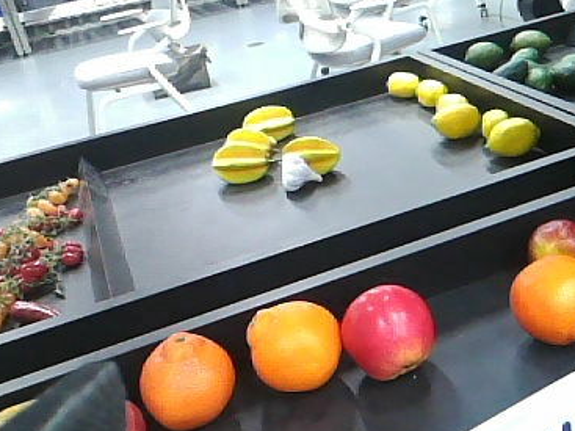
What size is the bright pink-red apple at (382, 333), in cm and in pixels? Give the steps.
Physical span ≈ 9.0 cm
Edges: (348, 350), (429, 310)
Apparent span = √((429 − 348)² + (350 − 310)²) = 90 px
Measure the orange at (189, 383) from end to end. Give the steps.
Physical span ≈ 8.7 cm
Edges: (155, 349), (218, 412)
Apparent span = √((218 − 155)² + (412 − 349)²) = 89 px
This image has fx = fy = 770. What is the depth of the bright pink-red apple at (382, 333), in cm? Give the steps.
Distance from the camera = focal length × physical span / apparent span = 770 × 9.0 / 90 = 77.0 cm
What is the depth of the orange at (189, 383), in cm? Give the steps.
Distance from the camera = focal length × physical span / apparent span = 770 × 8.7 / 89 = 75.3 cm
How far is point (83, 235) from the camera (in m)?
1.24
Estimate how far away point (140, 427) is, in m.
0.72
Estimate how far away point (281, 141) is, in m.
1.50
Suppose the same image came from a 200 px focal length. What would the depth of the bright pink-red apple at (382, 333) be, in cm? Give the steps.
Distance from the camera = focal length × physical span / apparent span = 200 × 9.0 / 90 = 20.0 cm
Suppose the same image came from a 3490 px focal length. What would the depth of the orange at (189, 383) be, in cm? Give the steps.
Distance from the camera = focal length × physical span / apparent span = 3490 × 8.7 / 89 = 341.2 cm
